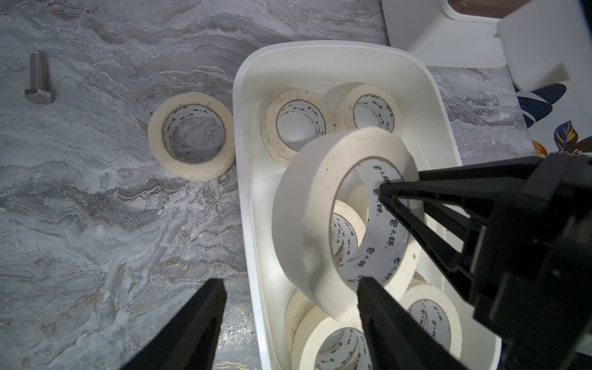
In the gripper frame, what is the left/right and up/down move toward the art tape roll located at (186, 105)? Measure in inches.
left: 5.7 inches, up: 1.5 inches
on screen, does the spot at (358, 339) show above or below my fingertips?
below
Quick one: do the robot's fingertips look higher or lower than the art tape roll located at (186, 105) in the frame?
lower
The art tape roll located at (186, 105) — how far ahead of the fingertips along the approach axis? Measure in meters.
0.233 meters
